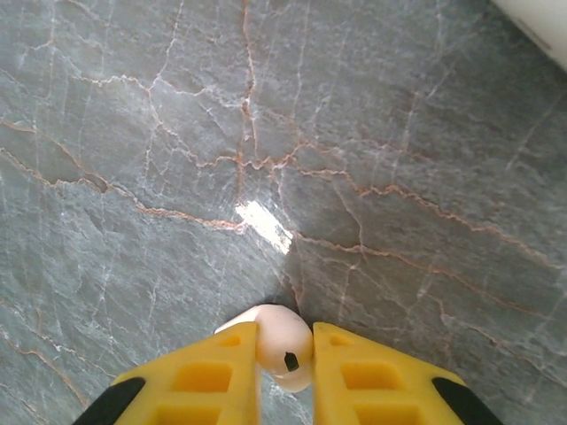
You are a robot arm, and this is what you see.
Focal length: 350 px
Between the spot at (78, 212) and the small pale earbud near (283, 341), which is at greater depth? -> The spot at (78, 212)
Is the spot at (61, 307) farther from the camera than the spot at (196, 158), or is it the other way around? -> The spot at (61, 307)
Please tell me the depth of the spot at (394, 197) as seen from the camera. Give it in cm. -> Roughly 7.6 cm
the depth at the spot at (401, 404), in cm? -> Roughly 5.7 cm
